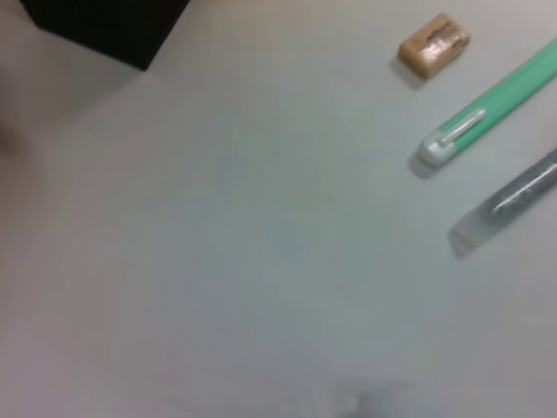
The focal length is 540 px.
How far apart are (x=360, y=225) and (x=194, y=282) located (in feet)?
0.282

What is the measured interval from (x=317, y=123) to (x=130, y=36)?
0.338ft

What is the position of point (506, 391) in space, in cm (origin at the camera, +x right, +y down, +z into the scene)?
(10.1, 8.1, 24.1)

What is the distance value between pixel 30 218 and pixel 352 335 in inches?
6.55

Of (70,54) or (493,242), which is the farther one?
(70,54)

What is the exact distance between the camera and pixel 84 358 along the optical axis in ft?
0.801

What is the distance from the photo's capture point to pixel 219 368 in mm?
243

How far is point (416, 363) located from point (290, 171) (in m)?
0.110

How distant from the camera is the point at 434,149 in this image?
266 mm

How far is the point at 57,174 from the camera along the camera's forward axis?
0.273 metres

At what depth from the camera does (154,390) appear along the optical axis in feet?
0.787

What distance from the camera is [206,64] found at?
0.295 m

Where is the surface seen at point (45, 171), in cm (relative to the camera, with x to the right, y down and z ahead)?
(-11.8, -1.9, 27.4)

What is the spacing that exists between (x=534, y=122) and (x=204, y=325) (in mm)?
199

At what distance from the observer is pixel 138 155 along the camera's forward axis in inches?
10.91

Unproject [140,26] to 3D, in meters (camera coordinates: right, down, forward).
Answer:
(-0.069, -0.091, 0.269)

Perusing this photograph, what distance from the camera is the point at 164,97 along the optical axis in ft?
0.946

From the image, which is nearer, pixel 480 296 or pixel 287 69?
pixel 480 296

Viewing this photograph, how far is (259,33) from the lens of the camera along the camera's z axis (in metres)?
0.302

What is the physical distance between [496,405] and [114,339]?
173 millimetres

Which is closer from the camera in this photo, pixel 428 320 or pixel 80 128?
pixel 428 320
